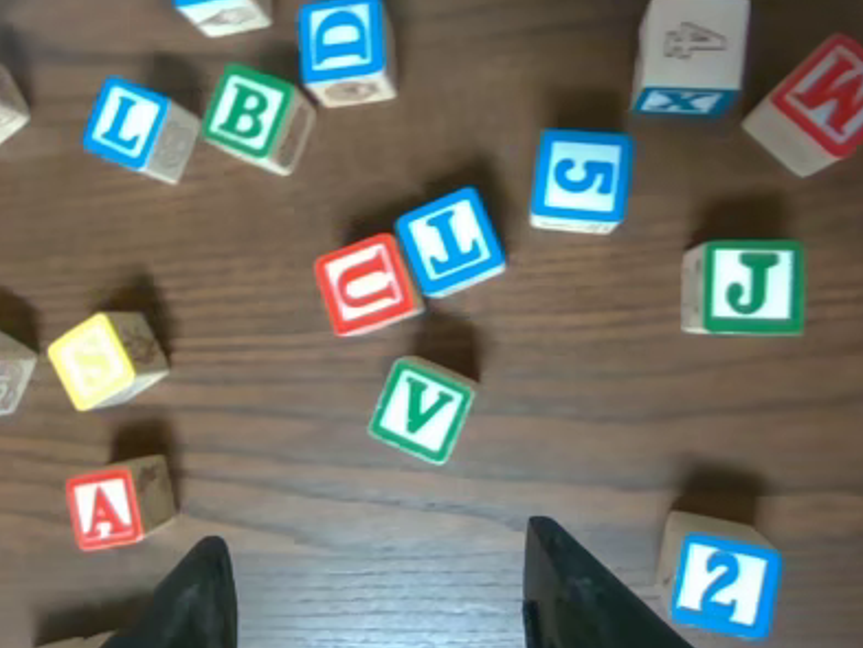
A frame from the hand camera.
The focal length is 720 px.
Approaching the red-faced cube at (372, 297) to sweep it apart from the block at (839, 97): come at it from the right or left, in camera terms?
Right
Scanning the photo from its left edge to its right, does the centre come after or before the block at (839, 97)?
Before
